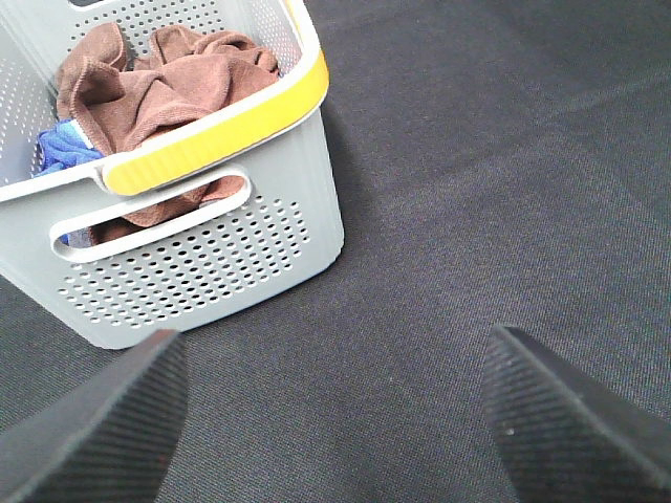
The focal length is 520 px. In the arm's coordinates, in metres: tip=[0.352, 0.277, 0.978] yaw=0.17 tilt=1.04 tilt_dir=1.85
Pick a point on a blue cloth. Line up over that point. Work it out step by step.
Blue cloth: pixel (63, 147)
Where the gripper would land: below the picture
Offset right in the picture: about -0.274 m
Offset up in the picture: about 0.302 m
Picture right, in the arm's axes = (cos(yaw), sin(yaw)) = (cos(0.17), sin(0.17)) = (0.986, 0.169)
Picture up, in the arm's axes = (-sin(yaw), cos(yaw)) = (-0.169, 0.986)
Move = offset right * picture right + offset up * picture up = -0.274 * (0.986, 0.169) + 0.302 * (-0.169, 0.986) = (-0.321, 0.251) m
New position = tip + move = (0.352, 0.277) + (-0.321, 0.251) = (0.031, 0.528) m
Length of the move = sqrt((-0.321)^2 + 0.251^2) = 0.407 m
Already lined up (within 0.02 m)? 0.407 >= 0.02, so no
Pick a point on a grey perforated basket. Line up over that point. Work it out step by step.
Grey perforated basket: pixel (211, 263)
Where the gripper would land: below the picture
Offset right in the picture: about -0.116 m
Offset up in the picture: about 0.159 m
Picture right, in the arm's axes = (cos(yaw), sin(yaw)) = (cos(0.17), sin(0.17)) = (0.986, 0.169)
Picture up, in the arm's axes = (-sin(yaw), cos(yaw)) = (-0.169, 0.986)
Move = offset right * picture right + offset up * picture up = -0.116 * (0.986, 0.169) + 0.159 * (-0.169, 0.986) = (-0.141, 0.137) m
New position = tip + move = (0.352, 0.277) + (-0.141, 0.137) = (0.211, 0.414) m
Length of the move = sqrt((-0.141)^2 + 0.137^2) = 0.197 m
Already lined up (within 0.02 m)? 0.197 >= 0.02, so no
